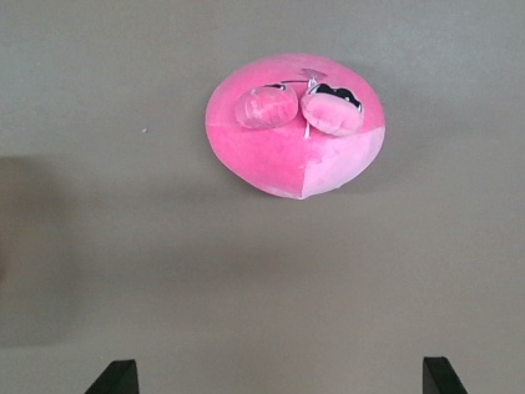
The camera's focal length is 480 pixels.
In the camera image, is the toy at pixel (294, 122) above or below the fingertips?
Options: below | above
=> above
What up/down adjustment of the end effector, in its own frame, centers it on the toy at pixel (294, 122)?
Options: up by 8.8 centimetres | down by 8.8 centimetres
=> up by 8.8 centimetres
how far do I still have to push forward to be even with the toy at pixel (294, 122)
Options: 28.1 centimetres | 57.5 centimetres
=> 28.1 centimetres
